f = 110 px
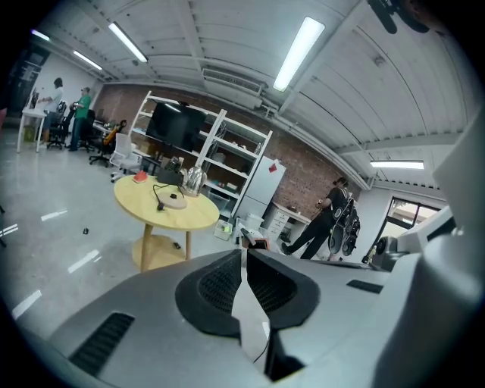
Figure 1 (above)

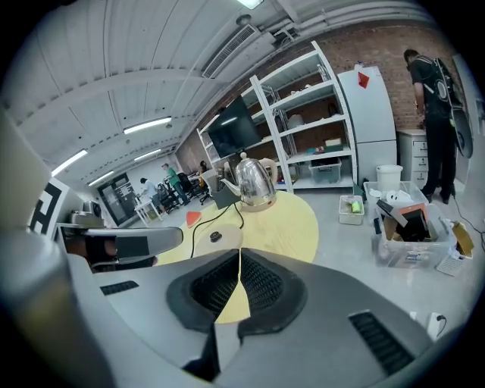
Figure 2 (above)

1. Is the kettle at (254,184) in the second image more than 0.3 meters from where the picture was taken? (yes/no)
yes
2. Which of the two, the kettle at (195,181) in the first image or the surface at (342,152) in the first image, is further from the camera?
Comparing the surface at (342,152) in the first image and the kettle at (195,181) in the first image, the more distant object is the surface at (342,152) in the first image.
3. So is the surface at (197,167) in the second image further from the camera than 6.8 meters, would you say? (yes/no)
no
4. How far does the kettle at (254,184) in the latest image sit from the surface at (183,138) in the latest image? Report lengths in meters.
A string stretched from the surface at (183,138) in the latest image to the kettle at (254,184) in the latest image would measure 5.50 meters.
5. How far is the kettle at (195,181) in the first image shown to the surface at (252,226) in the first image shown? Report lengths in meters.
The 3D distance between the kettle at (195,181) in the first image shown and the surface at (252,226) in the first image shown comes to 1.60 meters.
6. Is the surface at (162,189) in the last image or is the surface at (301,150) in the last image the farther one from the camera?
Out of the surface at (162,189) in the last image and the surface at (301,150) in the last image, the one further from the camera is the surface at (162,189) in the last image.
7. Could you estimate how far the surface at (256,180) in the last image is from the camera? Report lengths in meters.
The surface at (256,180) in the last image appears at a camera distance of 0.41 meters.
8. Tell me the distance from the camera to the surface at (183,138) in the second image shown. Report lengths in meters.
The camera is separated from the surface at (183,138) in the second image shown by 4.61 meters.
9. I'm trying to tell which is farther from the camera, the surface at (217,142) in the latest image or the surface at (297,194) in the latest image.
Of the pair the surface at (217,142) in the latest image and the surface at (297,194) in the latest image, the one farther out is the surface at (217,142) in the latest image.
